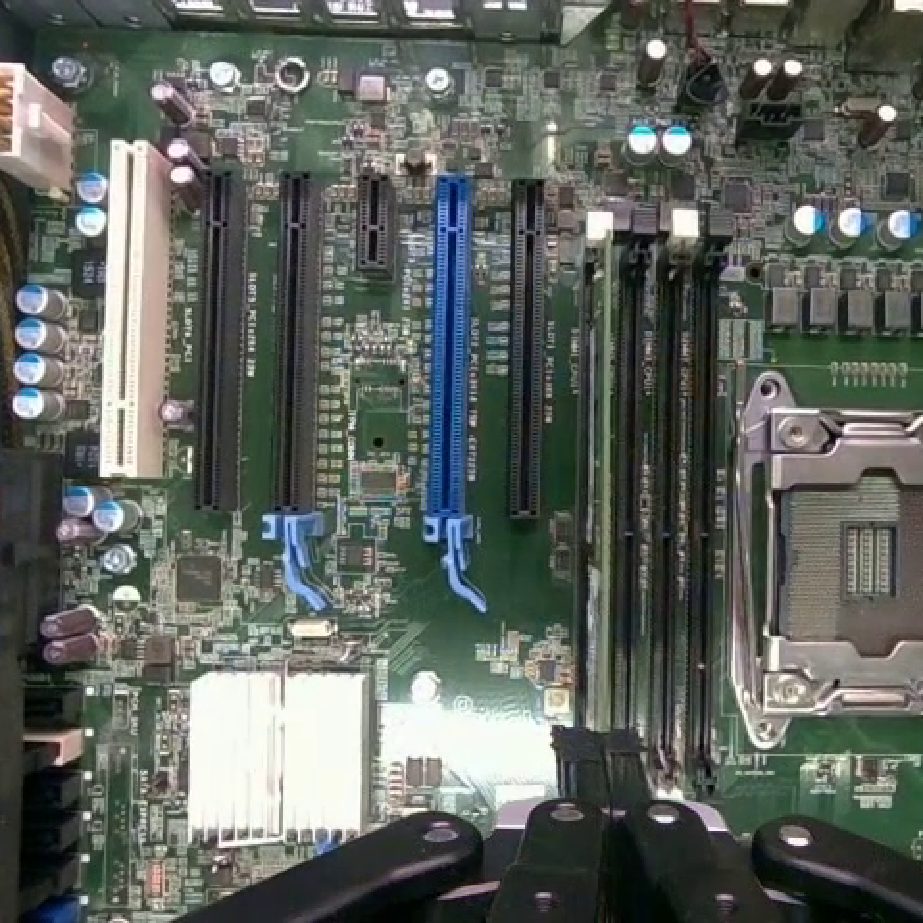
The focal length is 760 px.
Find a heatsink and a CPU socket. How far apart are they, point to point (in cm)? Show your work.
Heatsink: pixel (279, 773), depth ≈ 19.5 cm
CPU socket: pixel (873, 597), depth ≈ 20.8 cm
Offset across the image ≈ 16.5 cm
Depth offset = 20.8 - 19.5 = 1.3 cm
Straight-line distance = √(offset across the image² + depth offset²) = √(16.5² + 1.3²) = 16.6 cm
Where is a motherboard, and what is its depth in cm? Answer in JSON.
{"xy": [685, 375], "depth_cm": 20.9}
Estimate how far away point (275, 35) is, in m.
0.208
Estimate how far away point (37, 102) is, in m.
0.189
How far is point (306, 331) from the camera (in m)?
0.205
